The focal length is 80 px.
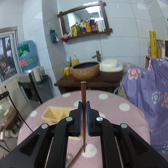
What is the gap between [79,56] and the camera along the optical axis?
3.914 ft

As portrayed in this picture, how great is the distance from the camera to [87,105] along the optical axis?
0.111m

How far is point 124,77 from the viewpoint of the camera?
2.353ft

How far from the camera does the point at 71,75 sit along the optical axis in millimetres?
1147

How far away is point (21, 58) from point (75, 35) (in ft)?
2.611

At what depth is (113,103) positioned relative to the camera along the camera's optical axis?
0.491 m

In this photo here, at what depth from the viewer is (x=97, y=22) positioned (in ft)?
2.643

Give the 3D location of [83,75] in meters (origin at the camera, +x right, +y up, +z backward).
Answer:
(-0.009, 0.092, -0.851)

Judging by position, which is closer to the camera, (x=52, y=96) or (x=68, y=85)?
(x=68, y=85)

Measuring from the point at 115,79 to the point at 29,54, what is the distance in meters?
1.032

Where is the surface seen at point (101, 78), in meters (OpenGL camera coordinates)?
(0.191, 0.061, -0.873)

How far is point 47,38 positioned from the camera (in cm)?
82.4

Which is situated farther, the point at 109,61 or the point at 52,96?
the point at 52,96

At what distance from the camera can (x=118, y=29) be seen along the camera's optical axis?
2.737ft

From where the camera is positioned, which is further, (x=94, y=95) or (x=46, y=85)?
(x=46, y=85)

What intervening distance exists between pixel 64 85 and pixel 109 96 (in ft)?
1.889

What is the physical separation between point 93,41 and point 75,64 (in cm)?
43.0
